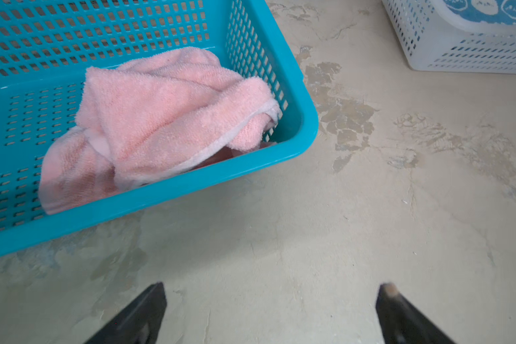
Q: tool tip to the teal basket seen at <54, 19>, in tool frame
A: Left: 9.3 inches; up: 3.7 inches; forward: 8.7 inches
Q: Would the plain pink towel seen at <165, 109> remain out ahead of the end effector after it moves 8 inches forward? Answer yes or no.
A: No
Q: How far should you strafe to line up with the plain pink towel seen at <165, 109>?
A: Left: 3.7 inches
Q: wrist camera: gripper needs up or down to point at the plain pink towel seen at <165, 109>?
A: Up
